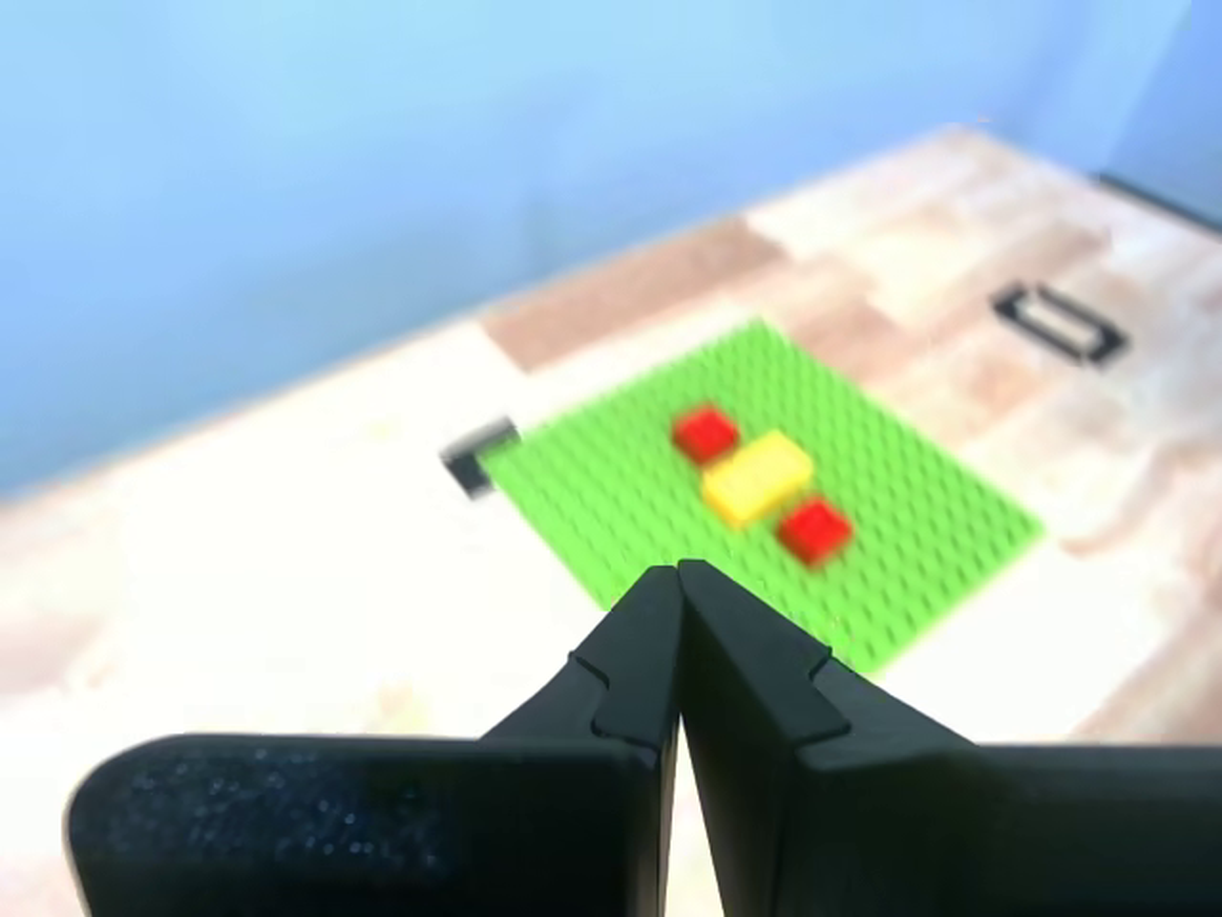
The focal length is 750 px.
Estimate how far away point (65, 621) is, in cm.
40.4
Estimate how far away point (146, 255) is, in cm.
90.9
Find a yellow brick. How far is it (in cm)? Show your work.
Position in the image: (770, 469)
Opposite edges: (739, 449), (776, 507)
Size in pixels = sqrt((776 - 739)^2 + (507 - 449)^2) = 69 px
Actual size: about 4.2 cm
Depth = focal length * actual size / size in pixels = 750 * 4.2 / 69 = 45.7 cm
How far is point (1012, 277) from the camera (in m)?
0.647
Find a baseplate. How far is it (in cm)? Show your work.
Position in the image: (600, 478)
Opposite edges: (598, 400), (918, 635)
Size in pixels = sqrt((918 - 598)^2 + (635 - 400)^2) = 397 px
Actual size: about 25.2 cm
Depth = focal length * actual size / size in pixels = 750 * 25.2 / 397 = 47.6 cm
